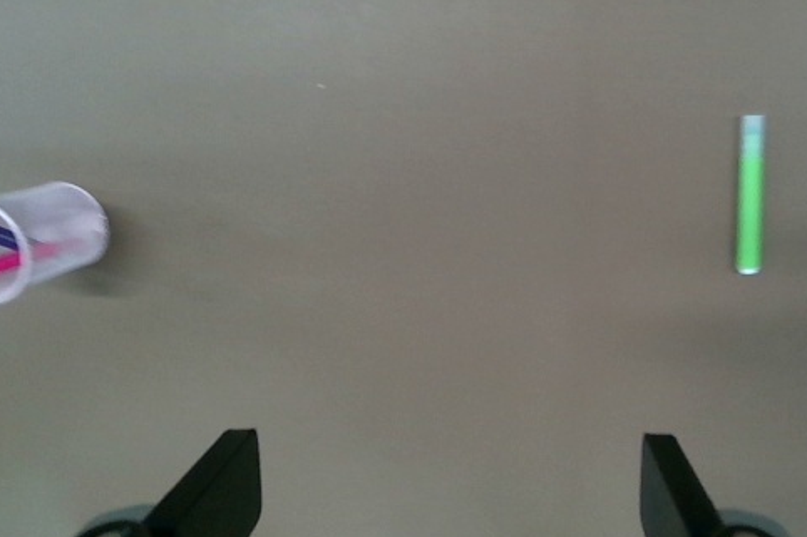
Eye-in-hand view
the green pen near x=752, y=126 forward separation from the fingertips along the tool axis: 0.37 m
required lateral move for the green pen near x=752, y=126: right
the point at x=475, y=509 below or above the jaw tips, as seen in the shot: below
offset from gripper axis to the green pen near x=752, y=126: right: 0.22 m, up: 0.09 m
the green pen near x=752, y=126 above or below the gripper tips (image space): above
